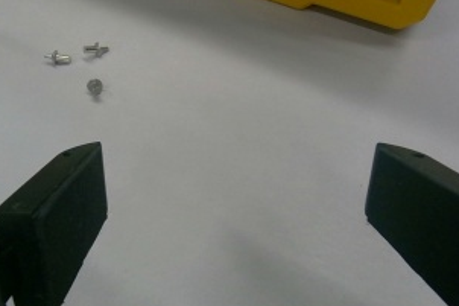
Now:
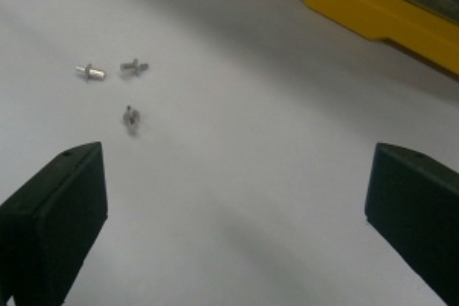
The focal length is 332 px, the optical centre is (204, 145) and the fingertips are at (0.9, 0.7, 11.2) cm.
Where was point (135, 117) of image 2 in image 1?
[99, 86]
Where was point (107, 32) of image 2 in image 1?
[70, 28]
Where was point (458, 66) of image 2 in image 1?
[371, 14]
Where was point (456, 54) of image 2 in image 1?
[366, 3]
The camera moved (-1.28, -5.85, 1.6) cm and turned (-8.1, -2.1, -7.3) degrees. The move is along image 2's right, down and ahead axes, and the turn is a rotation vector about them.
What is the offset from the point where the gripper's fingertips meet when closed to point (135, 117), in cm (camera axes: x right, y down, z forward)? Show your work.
Same point in image 1: (99, 86)
Lens distortion: small
Corrected for the turn = (99, 86) rotated by (8.1, 2.1, 7.3) degrees = (120, 24)
Disparity in y = 24 − 117 = -93 px
Pixels from centre = 24 − 145 = -121 px
Depth = (focal length × move down − pixels from centre × move ahead) / disparity = (332 × (-5.85) − (-121) × 1.6) / (-93) = (-1942.2 − (-193.6)) / (-93) = -1748.6 / (-93) = 18.8 cm
Right of the camera = (x − centre x) × depth / focal length = (135 − 204) × 18.8 / 332 = -3.9 cm
Down from the camera = (y − centre y) × depth / focal length = (117 − 145) × 18.8 / 332 = -1.6 cm
Offset = (right, down, depth) − fingertips = (-3.9, -1.6, 18.8) − (0.9, 0.7, 11.2) = (-4.8, -2.3, 7.6) cm
Between the fingers? no
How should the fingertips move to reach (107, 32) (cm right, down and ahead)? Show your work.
Same point in image 1: (70, 28)
Lens distortion: small
Corrected for the turn = (70, 28) rotated by (8.1, 2.1, 7.3) degrees = (95, -42)
Disparity in y = -42 − 32 = -74 px
Pixels from centre = -42 − 145 = -187 px
Depth = (focal length × move down − pixels from centre × move ahead) / disparity = (332 × (-5.85) − (-187) × 1.6) / (-74) = (-1942.2 − (-299.2)) / (-74) = -1643 / (-74) = 22.2 cm
Right of the camera = (x − centre x) × depth / focal length = (107 − 204) × 22.2 / 332 = -6.5 cm
Down from the camera = (y − centre y) × depth / focal length = (32 − 145) × 22.2 / 332 = -7.6 cm
Offset = (right, down, depth) − fingertips = (-6.5, -7.6, 22.2) − (0.9, 0.7, 11.2) = (-7.4, -8.3, 11.0) cm
Between the fingers? no
